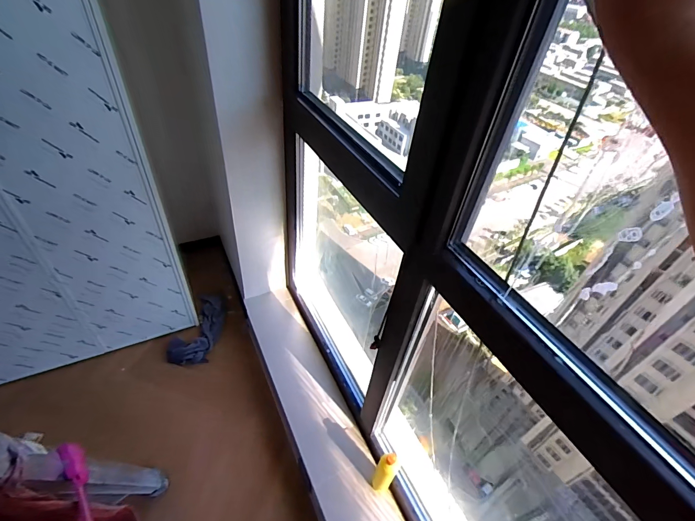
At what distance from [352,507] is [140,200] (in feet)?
3.713

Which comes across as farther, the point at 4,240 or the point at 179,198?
the point at 179,198

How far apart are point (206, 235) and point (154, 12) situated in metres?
0.909

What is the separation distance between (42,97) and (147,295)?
28.92 inches

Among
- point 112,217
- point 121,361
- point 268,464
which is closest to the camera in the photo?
point 112,217

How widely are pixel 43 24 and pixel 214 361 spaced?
1175mm

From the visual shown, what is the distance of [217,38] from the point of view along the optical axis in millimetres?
898

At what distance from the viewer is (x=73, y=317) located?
123.0cm

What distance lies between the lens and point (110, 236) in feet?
3.713

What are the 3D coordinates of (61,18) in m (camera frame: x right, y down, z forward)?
(-0.636, -0.539, 0.780)

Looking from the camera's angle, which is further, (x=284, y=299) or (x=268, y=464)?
(x=284, y=299)

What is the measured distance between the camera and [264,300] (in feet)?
5.064

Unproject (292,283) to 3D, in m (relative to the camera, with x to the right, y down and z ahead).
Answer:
(-0.242, 0.100, 1.538)

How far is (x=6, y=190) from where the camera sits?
919 millimetres

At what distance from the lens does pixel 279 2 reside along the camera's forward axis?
2.977ft

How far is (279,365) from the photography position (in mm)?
1345

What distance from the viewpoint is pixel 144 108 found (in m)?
1.194

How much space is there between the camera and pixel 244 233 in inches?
52.40

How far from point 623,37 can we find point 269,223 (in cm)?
121.9

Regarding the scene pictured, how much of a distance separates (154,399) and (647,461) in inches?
56.86

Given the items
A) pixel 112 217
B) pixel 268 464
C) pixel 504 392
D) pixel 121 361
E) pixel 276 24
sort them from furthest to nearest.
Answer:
pixel 121 361 > pixel 268 464 > pixel 112 217 > pixel 276 24 > pixel 504 392

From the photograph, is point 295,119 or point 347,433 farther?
point 347,433

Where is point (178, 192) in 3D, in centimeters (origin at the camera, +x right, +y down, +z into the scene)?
(-70.1, -28.3, 145.2)
